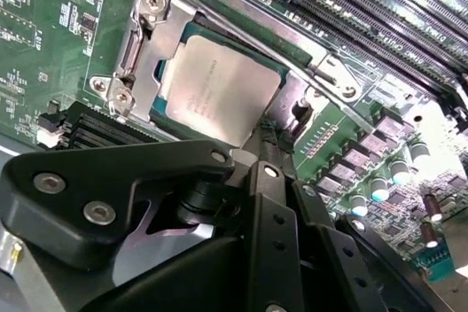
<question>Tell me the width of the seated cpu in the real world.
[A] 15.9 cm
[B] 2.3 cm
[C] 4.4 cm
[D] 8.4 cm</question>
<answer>C</answer>
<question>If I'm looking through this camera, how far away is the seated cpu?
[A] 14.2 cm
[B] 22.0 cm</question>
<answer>A</answer>
